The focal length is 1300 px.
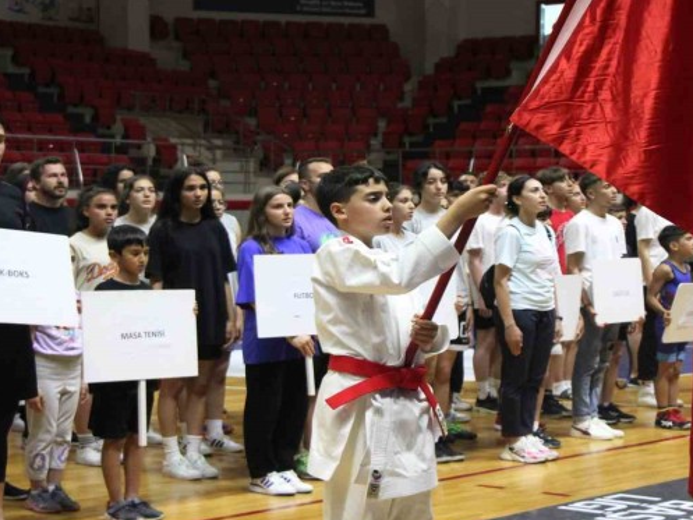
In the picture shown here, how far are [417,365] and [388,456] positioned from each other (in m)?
0.32

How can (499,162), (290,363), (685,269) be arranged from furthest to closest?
1. (685,269)
2. (290,363)
3. (499,162)

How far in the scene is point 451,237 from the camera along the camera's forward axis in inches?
145

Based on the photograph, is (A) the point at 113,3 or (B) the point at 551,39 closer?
(B) the point at 551,39

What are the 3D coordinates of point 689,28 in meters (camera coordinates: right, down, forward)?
(0.91, -0.62, 3.46)

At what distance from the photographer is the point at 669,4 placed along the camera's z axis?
346 centimetres

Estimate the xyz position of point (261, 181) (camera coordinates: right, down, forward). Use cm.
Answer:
(-133, -122, 2038)

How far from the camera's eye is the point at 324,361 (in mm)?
7166

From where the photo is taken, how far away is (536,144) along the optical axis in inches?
790

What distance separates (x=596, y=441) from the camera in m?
8.45

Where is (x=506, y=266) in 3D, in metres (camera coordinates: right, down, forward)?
(0.94, 0.04, 7.65)

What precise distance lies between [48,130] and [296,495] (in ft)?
42.8

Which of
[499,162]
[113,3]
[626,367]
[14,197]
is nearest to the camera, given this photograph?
[499,162]

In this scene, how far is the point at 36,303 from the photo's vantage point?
17.7 ft

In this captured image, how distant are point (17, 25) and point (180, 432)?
14.9m

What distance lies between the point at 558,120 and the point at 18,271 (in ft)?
8.87

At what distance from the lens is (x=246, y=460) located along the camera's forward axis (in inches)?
305

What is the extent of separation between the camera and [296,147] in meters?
21.1

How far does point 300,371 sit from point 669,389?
3.35 m

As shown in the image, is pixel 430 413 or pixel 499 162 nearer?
pixel 499 162

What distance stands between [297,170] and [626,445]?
8.96ft

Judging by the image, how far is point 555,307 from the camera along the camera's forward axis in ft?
26.4

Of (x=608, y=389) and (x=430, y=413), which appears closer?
(x=430, y=413)
